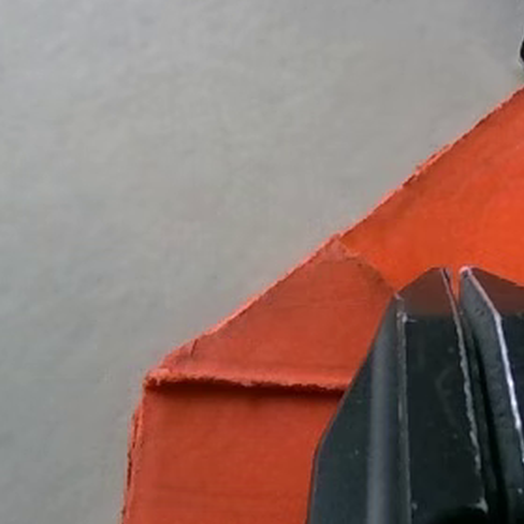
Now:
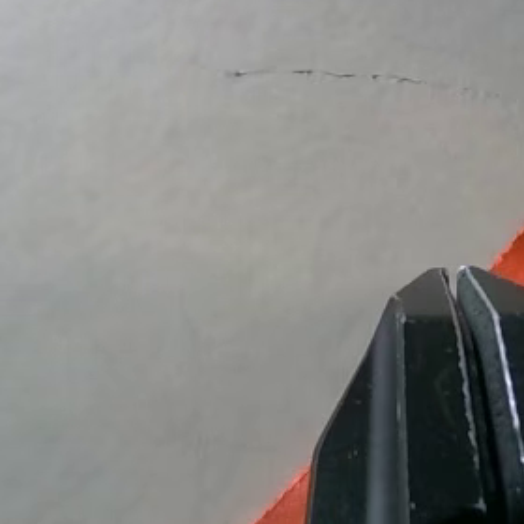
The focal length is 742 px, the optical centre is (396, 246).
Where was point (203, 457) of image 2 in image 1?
[223, 235]
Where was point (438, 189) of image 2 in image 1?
[452, 47]
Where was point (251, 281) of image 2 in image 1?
[279, 103]
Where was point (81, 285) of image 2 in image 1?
[130, 92]
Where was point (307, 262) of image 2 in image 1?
[330, 93]
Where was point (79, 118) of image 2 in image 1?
out of view
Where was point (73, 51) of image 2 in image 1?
out of view
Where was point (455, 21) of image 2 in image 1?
out of view
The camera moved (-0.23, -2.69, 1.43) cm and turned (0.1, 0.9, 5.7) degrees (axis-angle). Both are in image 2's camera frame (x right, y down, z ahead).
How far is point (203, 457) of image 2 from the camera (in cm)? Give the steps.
Match in image 1: (223, 235)
Lens distortion: small
Without the rotation = (223, 235) rotated by (-0.1, -0.9, -5.7) degrees = (211, 254)
Shift in y = 254 − 457 = -203 px
Pixels from centre = 254 − 246 = 8 px
Depth = (focal length × move down − pixels from centre × move ahead) ÷ shift = (742 × (-2.69) − 8 × 1.43) ÷ (-203) = (-1995.98 − 11.44) ÷ (-203) = -2007.42 ÷ (-203) = 9.9 cm
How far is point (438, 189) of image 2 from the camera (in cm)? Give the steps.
Match in image 1: (452, 47)
Lens distortion: small
Without the rotation = (452, 47) rotated by (-0.1, -0.9, -5.7) degrees = (420, 45)
Shift in y = 45 − 189 = -144 px
Pixels from centre = 45 − 246 = -201 px
Depth = (focal length × move down − pixels from centre × move ahead) ÷ shift = (742 × (-2.69) − (-201) × 1.43) ÷ (-144) = (-1995.98 − (-287.43)) ÷ (-144) = -1708.55 ÷ (-144) = 11.9 cm
